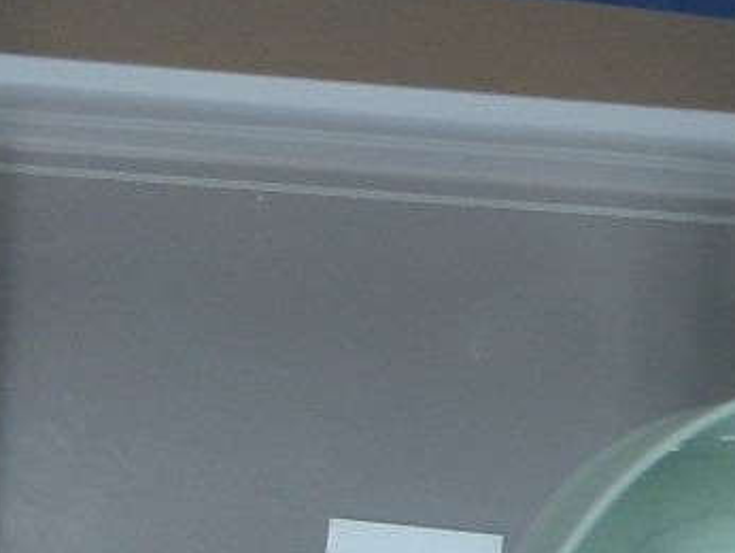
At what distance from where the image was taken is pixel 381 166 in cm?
24.2

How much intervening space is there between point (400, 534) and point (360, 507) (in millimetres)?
12

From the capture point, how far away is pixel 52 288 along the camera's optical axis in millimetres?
244

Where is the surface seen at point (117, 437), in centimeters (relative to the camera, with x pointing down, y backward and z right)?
(3.9, -24.6, -6.1)

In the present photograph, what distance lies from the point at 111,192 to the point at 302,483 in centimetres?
8.5

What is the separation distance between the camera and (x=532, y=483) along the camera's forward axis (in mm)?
248

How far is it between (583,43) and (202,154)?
0.097 m

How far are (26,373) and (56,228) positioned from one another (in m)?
0.036

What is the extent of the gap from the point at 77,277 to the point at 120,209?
0.76 inches

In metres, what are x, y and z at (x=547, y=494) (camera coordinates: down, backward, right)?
(0.055, -0.248, 0.045)

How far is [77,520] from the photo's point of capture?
24.8 centimetres

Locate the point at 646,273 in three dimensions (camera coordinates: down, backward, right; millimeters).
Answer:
(-1, -245, 70)

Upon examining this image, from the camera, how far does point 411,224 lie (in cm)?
24.3

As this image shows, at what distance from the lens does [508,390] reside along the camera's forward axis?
0.809ft

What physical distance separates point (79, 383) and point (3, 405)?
0.019m

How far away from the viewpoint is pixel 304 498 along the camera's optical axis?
0.814 feet

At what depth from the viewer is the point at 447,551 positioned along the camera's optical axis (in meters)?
0.249

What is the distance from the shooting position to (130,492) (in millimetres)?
248
